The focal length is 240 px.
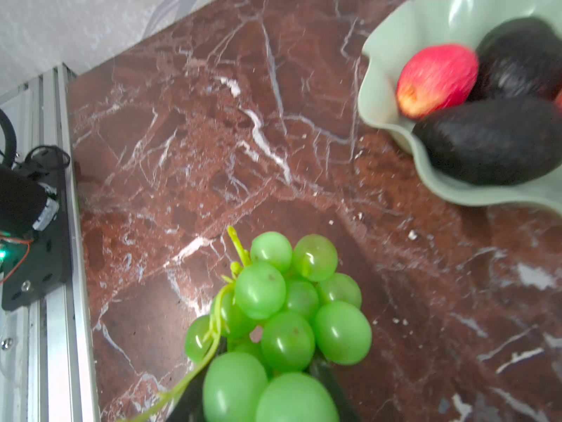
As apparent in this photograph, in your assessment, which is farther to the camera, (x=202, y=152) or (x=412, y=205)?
(x=202, y=152)

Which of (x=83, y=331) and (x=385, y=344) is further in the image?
(x=83, y=331)

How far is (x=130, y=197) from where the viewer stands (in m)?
0.27

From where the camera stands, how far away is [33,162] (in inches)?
11.39

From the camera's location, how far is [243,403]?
64 millimetres

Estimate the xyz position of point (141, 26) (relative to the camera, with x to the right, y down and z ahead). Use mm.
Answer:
(-273, -336, 442)

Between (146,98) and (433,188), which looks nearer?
(433,188)

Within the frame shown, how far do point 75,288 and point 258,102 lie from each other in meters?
0.28

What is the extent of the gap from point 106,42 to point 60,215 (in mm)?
363

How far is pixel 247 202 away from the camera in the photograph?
0.24 meters

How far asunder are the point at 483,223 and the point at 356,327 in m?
0.17

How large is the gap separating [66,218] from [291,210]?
0.870ft

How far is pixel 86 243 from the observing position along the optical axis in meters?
0.25

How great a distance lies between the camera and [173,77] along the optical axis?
34.4 centimetres

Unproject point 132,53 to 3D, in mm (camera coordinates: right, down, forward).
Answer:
(-256, -254, 390)

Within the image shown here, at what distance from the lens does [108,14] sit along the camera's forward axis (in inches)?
16.17

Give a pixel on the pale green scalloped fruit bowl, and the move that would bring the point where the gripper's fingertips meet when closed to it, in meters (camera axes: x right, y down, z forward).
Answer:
(379, 84), offset (0.091, -0.150, 0.113)

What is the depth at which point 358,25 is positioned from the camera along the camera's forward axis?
32.6 cm
